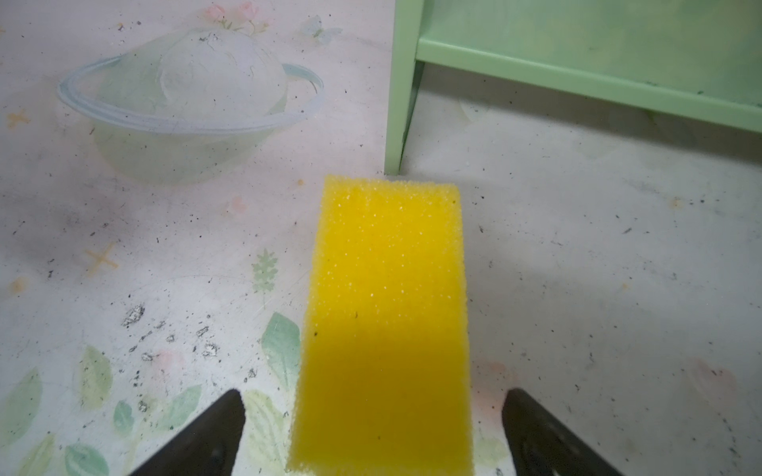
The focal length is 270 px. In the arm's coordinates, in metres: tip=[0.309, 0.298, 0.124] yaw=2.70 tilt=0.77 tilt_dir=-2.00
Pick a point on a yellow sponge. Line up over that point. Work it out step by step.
Yellow sponge: pixel (382, 412)
Spot straight below the gripper: (370, 400)
Offset right in the image: about 0.005 m
Offset up in the image: about -0.003 m
Image right, in the arm's axes = (cos(yaw), sin(yaw)) = (cos(2.70), sin(2.70)) = (-0.904, 0.427)
Image up, in the arm's axes = (-sin(yaw), cos(yaw)) = (-0.427, -0.904)
Move = offset right * image right + offset up * image up = 0.005 * (-0.904, 0.427) + (-0.003) * (-0.427, -0.904) = (-0.003, 0.005) m
Goal = tip + move = (0.309, 0.298) + (-0.003, 0.005) = (0.306, 0.303) m
Distance to move = sqrt((-0.003)^2 + 0.005^2) = 0.006 m
Already lined up (within 0.02 m)? 0.006 < 0.02, so yes
